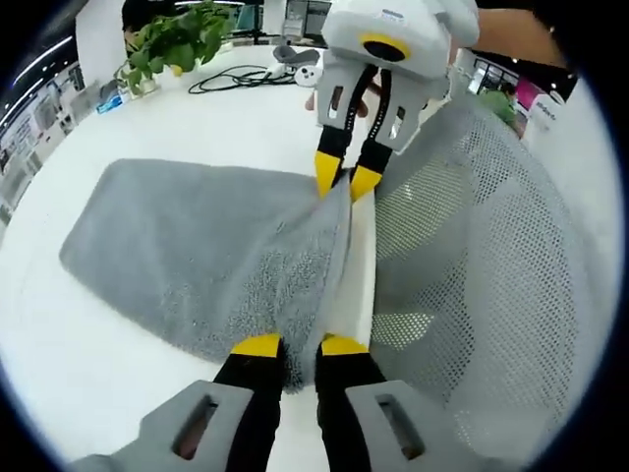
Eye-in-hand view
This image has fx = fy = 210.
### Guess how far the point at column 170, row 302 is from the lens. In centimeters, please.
approximately 12.4 cm

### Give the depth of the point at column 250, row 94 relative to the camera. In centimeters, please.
approximately 37.2 cm

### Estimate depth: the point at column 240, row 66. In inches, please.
approximately 20.9 in

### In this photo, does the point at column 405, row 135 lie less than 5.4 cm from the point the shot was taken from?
nope

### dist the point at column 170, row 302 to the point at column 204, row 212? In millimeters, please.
approximately 95 mm

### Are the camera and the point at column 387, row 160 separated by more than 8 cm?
yep

